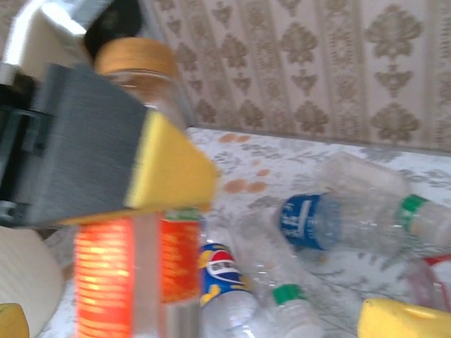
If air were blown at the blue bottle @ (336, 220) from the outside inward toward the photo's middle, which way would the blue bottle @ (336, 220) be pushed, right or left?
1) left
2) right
1

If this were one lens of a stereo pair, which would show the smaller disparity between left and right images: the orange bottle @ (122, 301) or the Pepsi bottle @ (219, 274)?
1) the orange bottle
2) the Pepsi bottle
2

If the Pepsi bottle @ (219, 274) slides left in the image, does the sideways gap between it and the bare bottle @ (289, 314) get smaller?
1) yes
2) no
2

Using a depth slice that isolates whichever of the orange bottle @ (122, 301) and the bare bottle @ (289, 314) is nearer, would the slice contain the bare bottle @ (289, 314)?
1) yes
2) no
2

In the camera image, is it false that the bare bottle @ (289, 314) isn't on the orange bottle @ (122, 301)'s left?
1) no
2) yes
1

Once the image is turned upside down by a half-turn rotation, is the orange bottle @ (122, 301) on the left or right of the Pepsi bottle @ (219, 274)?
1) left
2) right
2

